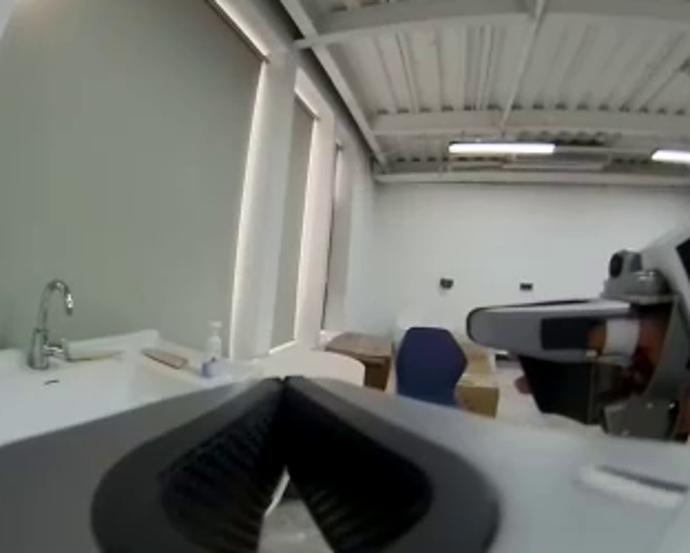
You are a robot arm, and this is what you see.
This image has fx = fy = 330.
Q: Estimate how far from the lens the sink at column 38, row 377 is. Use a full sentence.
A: The sink at column 38, row 377 is at a depth of 0.63 m.
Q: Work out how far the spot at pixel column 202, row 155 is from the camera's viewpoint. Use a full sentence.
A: The camera sees the spot at pixel column 202, row 155 at a depth of 1.48 m.
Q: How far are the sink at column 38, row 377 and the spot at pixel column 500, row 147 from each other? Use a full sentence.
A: The distance of the sink at column 38, row 377 from the spot at pixel column 500, row 147 is about 3.95 m.
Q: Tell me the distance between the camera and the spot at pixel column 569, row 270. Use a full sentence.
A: Along the camera's viewing axis, the spot at pixel column 569, row 270 is 4.32 m out.
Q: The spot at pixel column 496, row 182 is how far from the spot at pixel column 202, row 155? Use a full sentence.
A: The spot at pixel column 202, row 155 and the spot at pixel column 496, row 182 are 4.15 m apart.
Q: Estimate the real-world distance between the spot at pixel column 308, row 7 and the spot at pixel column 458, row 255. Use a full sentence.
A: The distance separating the spot at pixel column 308, row 7 and the spot at pixel column 458, row 255 is roughly 3.66 m.
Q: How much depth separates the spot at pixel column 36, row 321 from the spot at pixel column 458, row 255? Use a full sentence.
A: The spot at pixel column 458, row 255 sits deeper in the scene than the spot at pixel column 36, row 321, by 3.80 m.
